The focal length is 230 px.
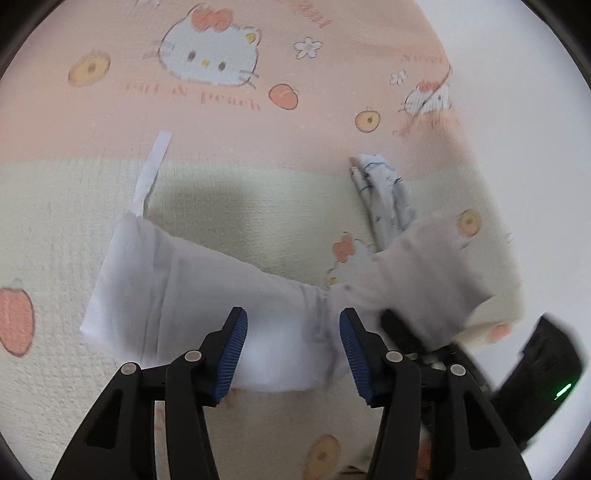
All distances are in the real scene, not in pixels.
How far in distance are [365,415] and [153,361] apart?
10.17 inches

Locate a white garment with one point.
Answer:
(177, 292)

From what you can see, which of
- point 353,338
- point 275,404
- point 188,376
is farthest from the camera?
point 275,404

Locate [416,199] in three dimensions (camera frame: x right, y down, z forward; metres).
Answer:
(0.307, -0.121, 0.496)

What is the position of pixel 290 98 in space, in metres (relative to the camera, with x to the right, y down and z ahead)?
(-0.006, -0.297, 0.379)

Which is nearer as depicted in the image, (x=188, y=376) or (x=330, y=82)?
(x=188, y=376)

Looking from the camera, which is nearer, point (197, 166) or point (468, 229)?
point (197, 166)

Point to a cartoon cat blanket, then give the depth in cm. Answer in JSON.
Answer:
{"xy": [229, 122], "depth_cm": 27.1}

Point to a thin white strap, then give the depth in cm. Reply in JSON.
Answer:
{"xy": [153, 170], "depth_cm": 18.3}

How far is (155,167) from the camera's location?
18.6 cm

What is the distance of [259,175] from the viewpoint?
0.266 m

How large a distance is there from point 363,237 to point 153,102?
368 mm

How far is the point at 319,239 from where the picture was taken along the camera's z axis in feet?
0.934

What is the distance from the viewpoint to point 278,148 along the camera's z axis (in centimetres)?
31.0

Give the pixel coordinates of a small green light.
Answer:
[563,390]

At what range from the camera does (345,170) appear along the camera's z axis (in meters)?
0.406

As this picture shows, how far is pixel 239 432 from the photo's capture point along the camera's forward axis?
0.140m

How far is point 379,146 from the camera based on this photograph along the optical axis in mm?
508

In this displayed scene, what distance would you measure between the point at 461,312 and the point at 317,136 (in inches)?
15.39

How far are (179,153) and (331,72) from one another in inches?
14.67

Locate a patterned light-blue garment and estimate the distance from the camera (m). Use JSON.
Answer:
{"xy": [384, 192], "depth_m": 0.382}

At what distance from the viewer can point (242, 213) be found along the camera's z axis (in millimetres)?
230
